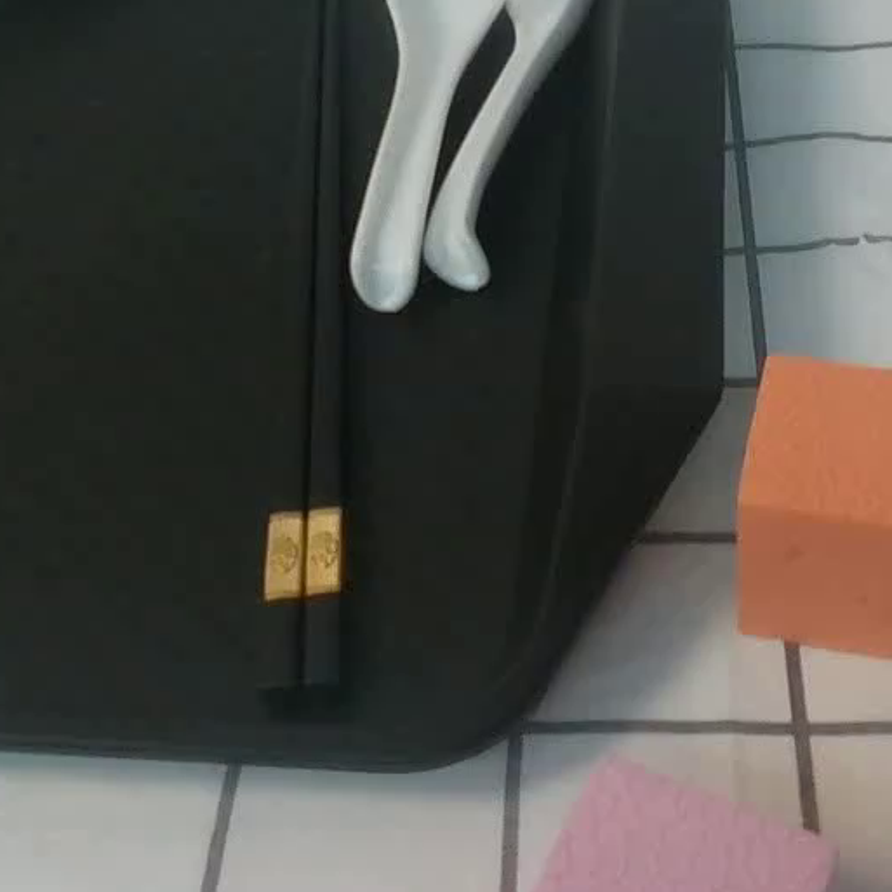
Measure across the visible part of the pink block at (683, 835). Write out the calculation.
Real size ~ 3.6 cm
Edge pixels: (557, 835), (818, 835)
Apparent size = 818 - 557 = 261 px
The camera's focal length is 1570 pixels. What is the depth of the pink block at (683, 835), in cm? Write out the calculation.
Depth = focal length * real size / apparent size = 1570 * 3.6 / 261 = 21.7 cm
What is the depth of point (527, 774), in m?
0.271
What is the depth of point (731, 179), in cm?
37.9
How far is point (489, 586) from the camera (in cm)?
29.7
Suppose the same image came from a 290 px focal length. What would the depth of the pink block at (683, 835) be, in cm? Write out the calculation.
Depth = focal length * real size / apparent size = 290 * 3.6 / 261 = 4.0 cm
